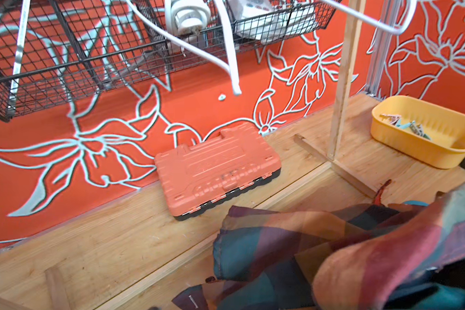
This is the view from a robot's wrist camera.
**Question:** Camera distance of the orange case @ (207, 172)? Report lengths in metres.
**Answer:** The depth is 0.525 m.

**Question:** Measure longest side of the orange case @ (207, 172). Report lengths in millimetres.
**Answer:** Somewhere around 262 mm.

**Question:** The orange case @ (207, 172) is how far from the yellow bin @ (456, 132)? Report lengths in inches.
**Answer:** Best guess: 25.8 in.

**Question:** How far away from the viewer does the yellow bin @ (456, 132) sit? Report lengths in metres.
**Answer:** Around 0.621 m.

